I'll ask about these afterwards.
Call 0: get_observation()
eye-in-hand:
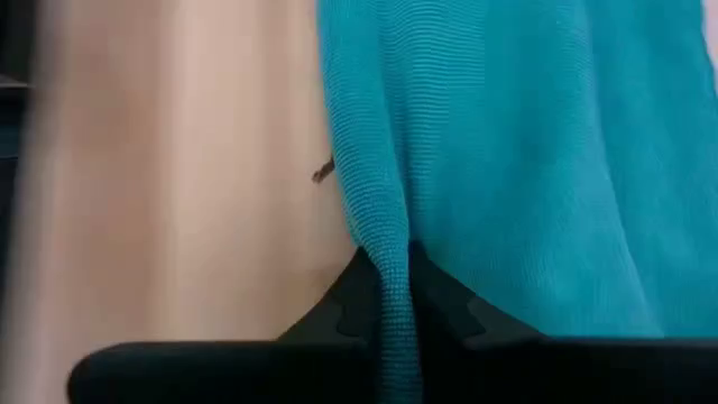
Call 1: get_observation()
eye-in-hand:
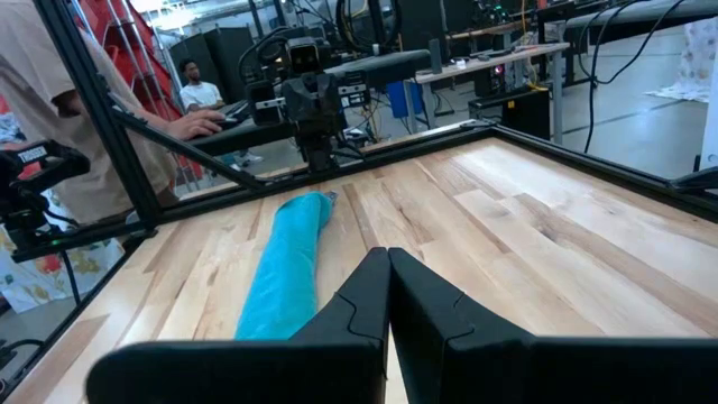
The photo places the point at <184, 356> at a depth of 3.3 cm.
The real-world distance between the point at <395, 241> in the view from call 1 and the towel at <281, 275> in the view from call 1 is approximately 16.4 cm.
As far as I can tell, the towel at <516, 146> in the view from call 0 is 12.3 cm from the camera.
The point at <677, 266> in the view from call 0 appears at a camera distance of 11.7 cm.
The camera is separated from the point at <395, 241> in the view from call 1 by 47.7 cm.
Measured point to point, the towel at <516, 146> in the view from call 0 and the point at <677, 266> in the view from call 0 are 6.4 cm apart.
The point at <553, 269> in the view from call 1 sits 35.6 cm from the camera.
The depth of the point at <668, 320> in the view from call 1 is 27.7 cm.
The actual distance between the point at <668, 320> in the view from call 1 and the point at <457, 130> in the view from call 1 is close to 64.5 cm.
